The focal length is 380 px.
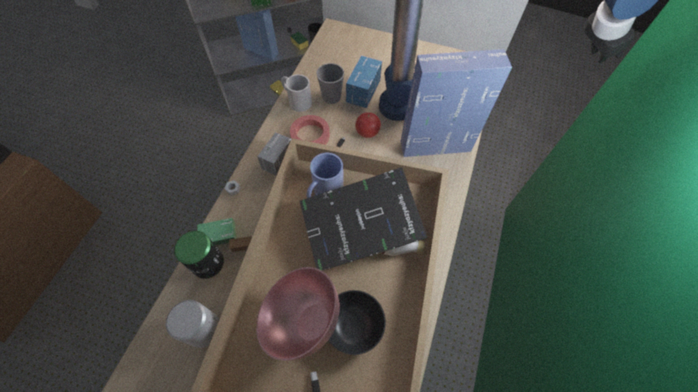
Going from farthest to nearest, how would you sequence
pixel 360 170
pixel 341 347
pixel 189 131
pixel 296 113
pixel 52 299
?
pixel 189 131
pixel 52 299
pixel 296 113
pixel 360 170
pixel 341 347

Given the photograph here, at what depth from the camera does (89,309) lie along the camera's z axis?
5.548ft

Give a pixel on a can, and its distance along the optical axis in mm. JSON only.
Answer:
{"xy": [192, 323], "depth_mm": 714}

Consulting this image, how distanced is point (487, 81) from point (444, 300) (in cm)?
115.8

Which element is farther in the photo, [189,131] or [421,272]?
[189,131]

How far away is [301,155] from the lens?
1.006 metres

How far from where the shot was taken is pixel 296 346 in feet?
2.461

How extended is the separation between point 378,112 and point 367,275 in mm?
492

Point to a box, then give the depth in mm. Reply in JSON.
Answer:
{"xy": [273, 153], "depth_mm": 965}

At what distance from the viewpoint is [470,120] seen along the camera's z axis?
3.026ft

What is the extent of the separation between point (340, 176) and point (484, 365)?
3.530ft

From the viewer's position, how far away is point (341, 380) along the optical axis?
76.5 cm

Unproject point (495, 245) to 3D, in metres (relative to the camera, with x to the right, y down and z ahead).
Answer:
(0.710, 0.239, 1.844)

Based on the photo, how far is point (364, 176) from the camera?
100.0 cm

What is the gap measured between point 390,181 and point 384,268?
202mm

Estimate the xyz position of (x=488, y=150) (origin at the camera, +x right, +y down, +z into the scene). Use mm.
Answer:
(772, -253, 2119)

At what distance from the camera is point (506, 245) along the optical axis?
171.2cm

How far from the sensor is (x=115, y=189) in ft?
6.533

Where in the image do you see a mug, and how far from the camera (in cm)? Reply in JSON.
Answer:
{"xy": [326, 170], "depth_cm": 97.1}

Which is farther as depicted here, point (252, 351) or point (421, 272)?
point (421, 272)
